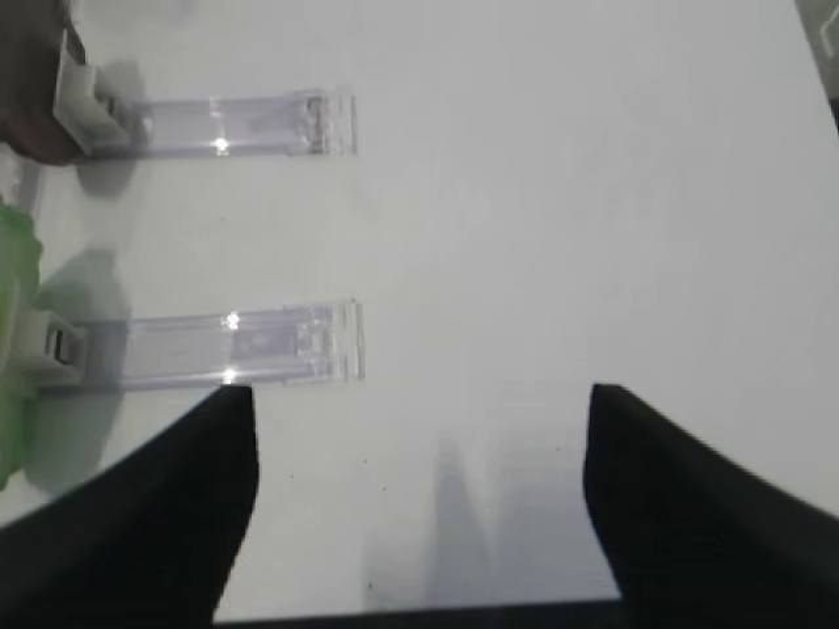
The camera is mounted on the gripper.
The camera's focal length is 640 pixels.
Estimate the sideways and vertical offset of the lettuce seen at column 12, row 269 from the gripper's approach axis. Left by 0.17 meters and down by 0.02 meters.
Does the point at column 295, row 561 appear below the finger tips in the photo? Yes.
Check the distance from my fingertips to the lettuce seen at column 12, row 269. 0.23 meters.
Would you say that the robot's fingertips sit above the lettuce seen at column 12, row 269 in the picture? No.
